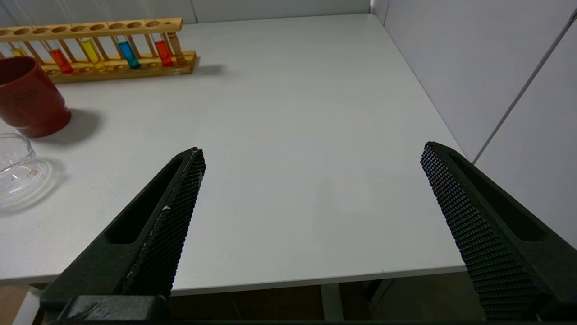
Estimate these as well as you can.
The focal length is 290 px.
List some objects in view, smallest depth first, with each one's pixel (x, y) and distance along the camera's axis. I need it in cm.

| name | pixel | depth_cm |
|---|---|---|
| clear glass cup | [20, 175] | 38.2 |
| red mug | [30, 103] | 39.2 |
| test tube | [88, 44] | 49.0 |
| test tube | [123, 42] | 49.1 |
| test tube | [17, 50] | 50.7 |
| test tube | [161, 46] | 52.0 |
| wooden test tube rack | [184, 62] | 52.7 |
| test tube | [51, 46] | 62.8 |

